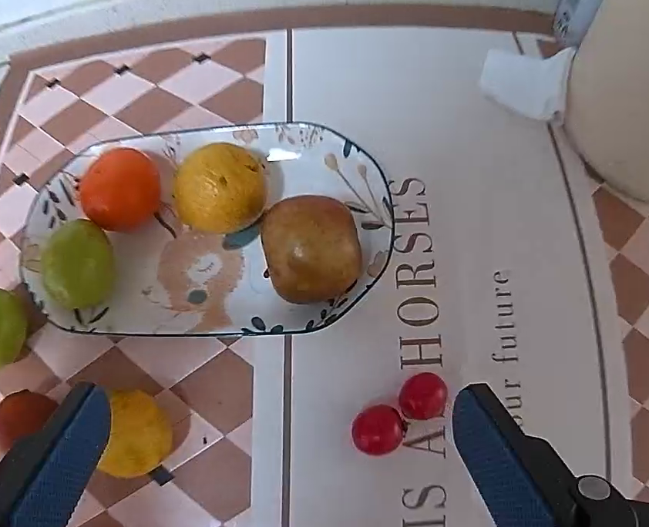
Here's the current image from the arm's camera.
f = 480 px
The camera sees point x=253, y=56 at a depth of 407 mm.
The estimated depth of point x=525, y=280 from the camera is 322 mm.
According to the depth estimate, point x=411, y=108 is 378 mm from the camera.
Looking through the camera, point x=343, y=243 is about 271 mm away.
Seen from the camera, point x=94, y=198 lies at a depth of 299 mm.
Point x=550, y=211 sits 341 mm from the camera.
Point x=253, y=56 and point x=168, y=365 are 282 mm apart.
